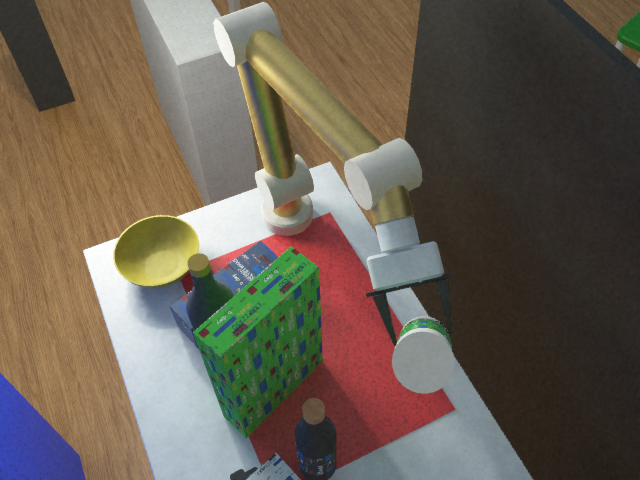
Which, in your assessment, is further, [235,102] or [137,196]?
[137,196]

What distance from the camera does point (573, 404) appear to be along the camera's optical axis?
4.107 feet

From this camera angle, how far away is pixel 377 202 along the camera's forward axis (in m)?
0.965

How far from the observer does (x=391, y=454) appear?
108.6cm

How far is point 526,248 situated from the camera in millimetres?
1206

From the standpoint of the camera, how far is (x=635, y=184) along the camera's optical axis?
88.8 centimetres

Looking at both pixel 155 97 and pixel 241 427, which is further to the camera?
pixel 155 97

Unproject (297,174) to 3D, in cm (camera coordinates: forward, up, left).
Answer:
(125.2, 12.1, 4.2)

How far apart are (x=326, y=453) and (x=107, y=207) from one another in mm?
1845

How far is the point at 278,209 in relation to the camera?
131.0 centimetres

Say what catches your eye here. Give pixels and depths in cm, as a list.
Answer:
- bowl (155,251): 132.1 cm

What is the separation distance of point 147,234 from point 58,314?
1147 millimetres

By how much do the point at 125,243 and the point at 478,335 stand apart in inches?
31.69

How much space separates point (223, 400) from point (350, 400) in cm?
22.7

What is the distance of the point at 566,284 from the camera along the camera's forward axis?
112.8 centimetres

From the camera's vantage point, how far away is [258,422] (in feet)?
3.626

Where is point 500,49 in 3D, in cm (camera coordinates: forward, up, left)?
(106.1, 29.9, -28.4)

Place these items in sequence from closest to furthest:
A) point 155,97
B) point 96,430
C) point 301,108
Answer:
point 301,108
point 96,430
point 155,97
